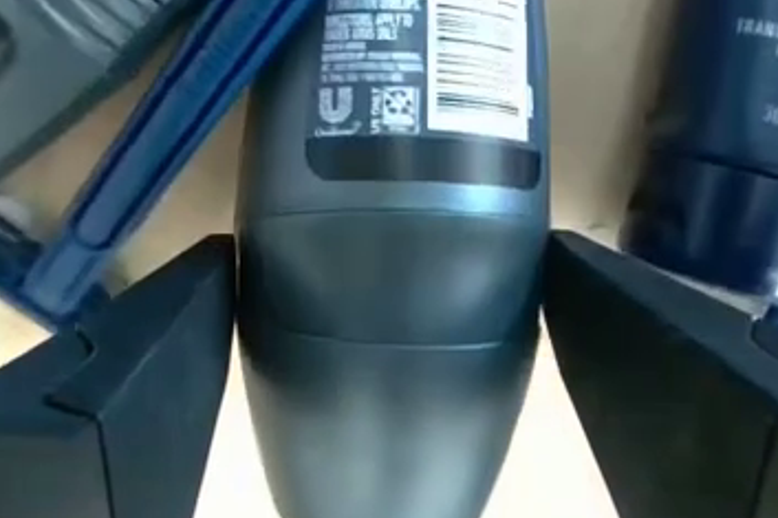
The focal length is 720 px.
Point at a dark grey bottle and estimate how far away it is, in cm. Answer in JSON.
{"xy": [395, 173], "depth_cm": 8.9}
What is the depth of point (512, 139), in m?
0.094
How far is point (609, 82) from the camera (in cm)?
12.8
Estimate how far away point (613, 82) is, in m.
0.128
